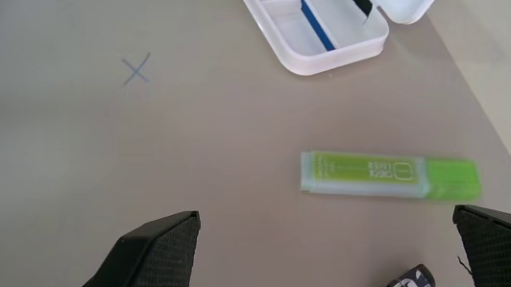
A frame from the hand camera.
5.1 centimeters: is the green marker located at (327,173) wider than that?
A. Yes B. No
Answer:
B.
